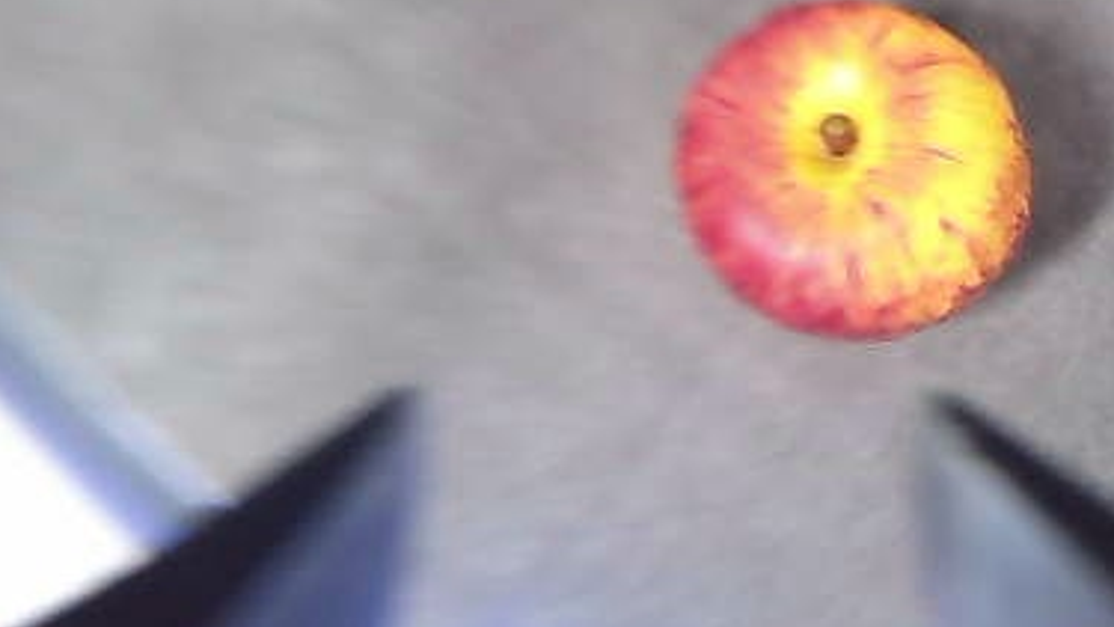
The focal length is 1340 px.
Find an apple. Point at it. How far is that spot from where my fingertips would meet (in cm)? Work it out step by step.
Where the fingertips would meet: pixel (675, 421), depth ≈ 13.4 cm
Apple: pixel (851, 170), depth ≈ 26.2 cm
Forward = object depth - fingertip depth = 26.2 - 13.4 = 12.8 cm
Right of the fingertips ≈ 3.4 cm
Down from the fingertips ≈ -2.4 cm
Straight-line distance = sqrt(forward^2 + right^2 + down^2) = sqrt(12.8^2 + 3.4^2 + (-2.4)^2) = 13.5 cm
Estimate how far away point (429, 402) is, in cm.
34.9
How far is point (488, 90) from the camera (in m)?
0.360
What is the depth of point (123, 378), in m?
0.380
